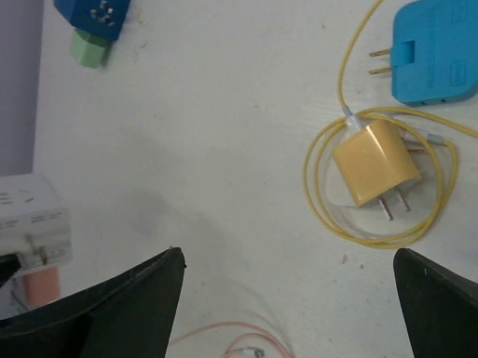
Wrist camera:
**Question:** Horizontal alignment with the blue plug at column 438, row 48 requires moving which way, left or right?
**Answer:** Should be right.

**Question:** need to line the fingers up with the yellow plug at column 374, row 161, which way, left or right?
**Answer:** It's right for the yellow plug at column 374, row 161.

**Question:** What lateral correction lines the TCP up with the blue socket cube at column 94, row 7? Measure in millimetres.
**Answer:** Something like 233mm left.

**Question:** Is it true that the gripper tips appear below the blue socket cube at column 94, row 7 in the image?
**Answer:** Yes.

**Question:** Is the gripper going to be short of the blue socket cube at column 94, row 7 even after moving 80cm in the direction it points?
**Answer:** No.

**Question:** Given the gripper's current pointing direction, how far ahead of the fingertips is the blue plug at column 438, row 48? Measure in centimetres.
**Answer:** 14.0cm or so.

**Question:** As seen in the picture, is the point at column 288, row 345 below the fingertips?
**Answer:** Yes.

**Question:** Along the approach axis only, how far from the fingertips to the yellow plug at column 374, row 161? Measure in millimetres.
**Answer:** The yellow plug at column 374, row 161: 85mm.

